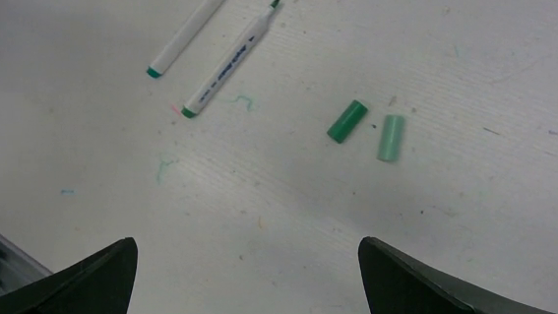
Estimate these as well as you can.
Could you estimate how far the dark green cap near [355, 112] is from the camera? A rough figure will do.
26 cm.
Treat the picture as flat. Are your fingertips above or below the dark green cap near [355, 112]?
Below.
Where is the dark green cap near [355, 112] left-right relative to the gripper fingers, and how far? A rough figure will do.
Right: 7 cm.
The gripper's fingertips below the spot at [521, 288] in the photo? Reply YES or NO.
NO.
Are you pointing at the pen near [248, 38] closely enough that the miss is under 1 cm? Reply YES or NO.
NO.
